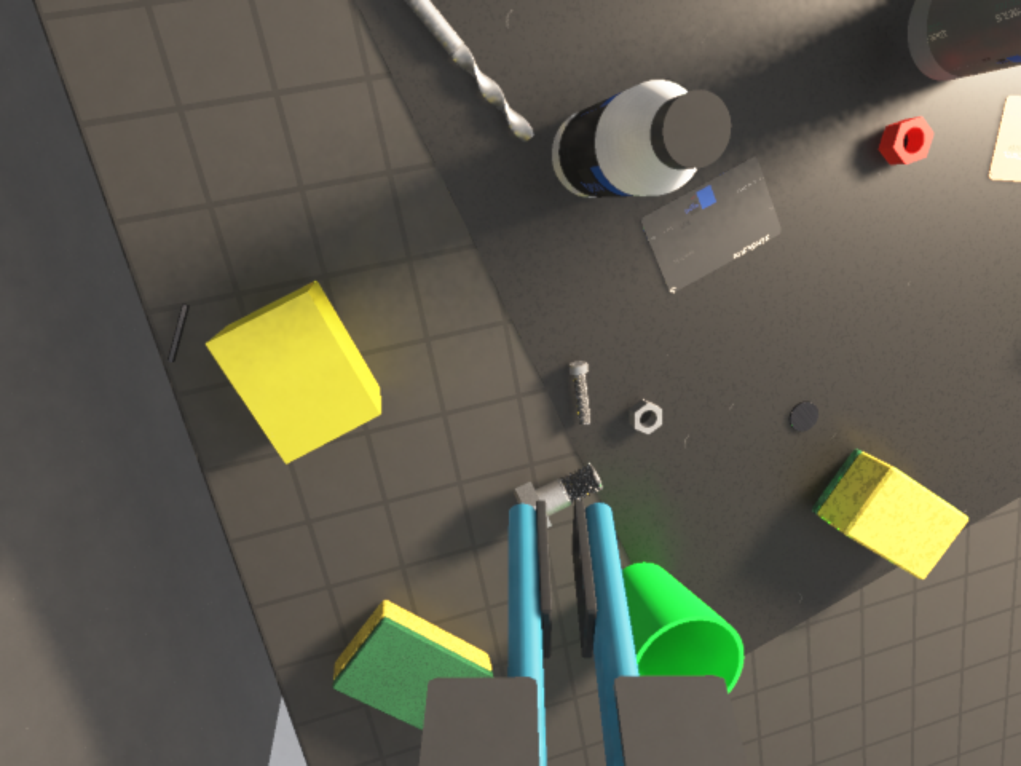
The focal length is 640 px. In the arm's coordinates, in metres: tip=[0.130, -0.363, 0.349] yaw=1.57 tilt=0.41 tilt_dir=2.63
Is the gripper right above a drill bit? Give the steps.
Drill bit: at (468, 64)
Spot straight below the gripper: (432, 304)
Offset right in the picture ≈ 0.025 m
Offset up in the picture ≈ 0.133 m
Picture right, in the arm's axes = (cos(yaw), sin(yaw)) = (cos(1.57), sin(1.57)) = (0.001, 1.000)
Picture up, in the arm's axes = (-sin(yaw), cos(yaw)) = (-1.000, 0.001)
Move = offset right · picture right + offset up · picture up = 0.025 · (0.001, 1.000) + 0.133 · (-1.000, 0.001) = (-0.133, 0.025) m
Target = tip + move = (0.130, -0.363) + (-0.133, 0.025) = (-0.003, -0.338) m
Length of the move = √((-0.133)² + 0.025²) = 0.135 m
Lined up (within 0.02 m)? 0.135 ≥ 0.02, so no
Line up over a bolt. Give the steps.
Bolt: at (581, 390)
Spot straight below the gripper: (432, 304)
Offset right in the picture ≈ 0.093 m
Offset up in the picture ≈ -0.058 m
Picture right, in the arm's axes = (cos(yaw), sin(yaw)) = (cos(1.57), sin(1.57)) = (0.001, 1.000)
Picture up, in the arm's axes = (-sin(yaw), cos(yaw)) = (-1.000, 0.001)
Move = offset right · picture right + offset up · picture up = 0.093 · (0.001, 1.000) + (-0.058) · (-1.000, 0.001) = (0.058, 0.093) m
Target = tip + move = (0.130, -0.363) + (0.058, 0.093) = (0.188, -0.270) m
Length of the move = √(0.058² + 0.093²) = 0.110 m
Lined up before moving (within 0.02 m)? 0.110 ≥ 0.02, so no
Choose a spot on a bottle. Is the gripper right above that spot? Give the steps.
Bottle: at (640, 141)
Spot straight below the gripper: (432, 304)
Offset right in the picture ≈ 0.085 m
Offset up in the picture ≈ 0.085 m
Picture right, in the arm's axes = (cos(yaw), sin(yaw)) = (cos(1.57), sin(1.57)) = (0.001, 1.000)
Picture up, in the arm's axes = (-sin(yaw), cos(yaw)) = (-1.000, 0.001)
Move = offset right · picture right + offset up · picture up = 0.085 · (0.001, 1.000) + 0.085 · (-1.000, 0.001) = (-0.085, 0.085) m
Target = tip + move = (0.130, -0.363) + (-0.085, 0.085) = (0.045, -0.278) m
Length of the move = √((-0.085)² + 0.085²) = 0.120 m
Lined up (within 0.02 m)? 0.120 ≥ 0.02, so no
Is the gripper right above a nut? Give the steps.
Nut: at (653, 418)
Spot straight below the gripper: (432, 304)
Offset right in the picture ≈ 0.146 m
Offset up in the picture ≈ -0.084 m
Picture right, in the arm's axes = (cos(yaw), sin(yaw)) = (cos(1.57), sin(1.57)) = (0.001, 1.000)
Picture up, in the arm's axes = (-sin(yaw), cos(yaw)) = (-1.000, 0.001)
Move = offset right · picture right + offset up · picture up = 0.146 · (0.001, 1.000) + (-0.084) · (-1.000, 0.001) = (0.084, 0.146) m
Target = tip + move = (0.130, -0.363) + (0.084, 0.146) = (0.214, -0.217) m
Length of the move = √(0.084² + 0.146²) = 0.168 m
Lined up (within 0.02 m)? 0.168 ≥ 0.02, so no
